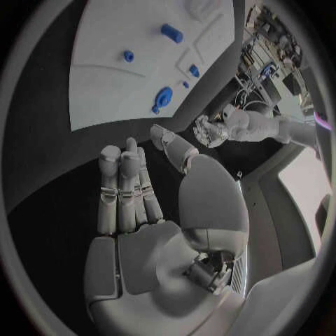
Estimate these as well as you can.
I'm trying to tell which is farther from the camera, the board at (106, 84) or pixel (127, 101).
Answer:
That's pixel (127, 101).
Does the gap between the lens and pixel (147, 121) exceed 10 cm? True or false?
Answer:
True
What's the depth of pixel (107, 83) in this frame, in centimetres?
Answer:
The camera is 12.1 cm from pixel (107, 83).
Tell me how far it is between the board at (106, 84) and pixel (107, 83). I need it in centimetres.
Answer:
roughly 0.3 cm
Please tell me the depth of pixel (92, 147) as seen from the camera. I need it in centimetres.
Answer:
Roughly 21.5 cm.
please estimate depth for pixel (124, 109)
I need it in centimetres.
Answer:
19.9 cm.
